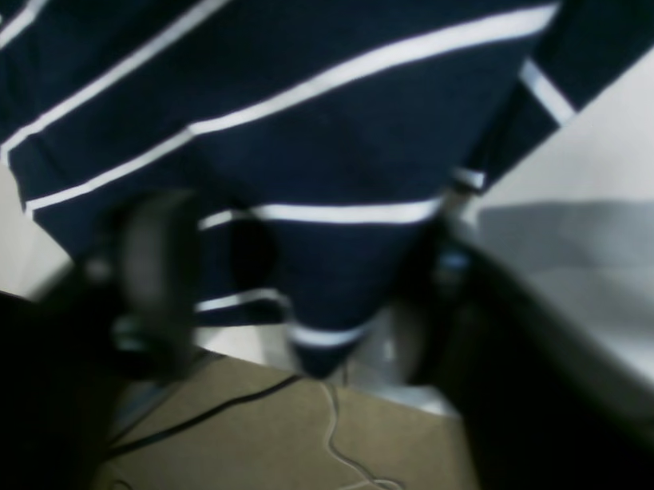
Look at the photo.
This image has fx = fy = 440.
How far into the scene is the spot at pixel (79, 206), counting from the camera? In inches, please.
5.6 inches from the camera.

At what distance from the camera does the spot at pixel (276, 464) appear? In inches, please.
46.6 inches or so.

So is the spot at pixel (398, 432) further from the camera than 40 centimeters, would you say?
Yep.

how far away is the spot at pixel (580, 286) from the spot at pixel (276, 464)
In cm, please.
They're about 125.3 centimeters apart.

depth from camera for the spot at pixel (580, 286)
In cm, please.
10.2 centimeters from the camera.

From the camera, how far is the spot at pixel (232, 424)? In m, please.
Approximately 1.212 meters.

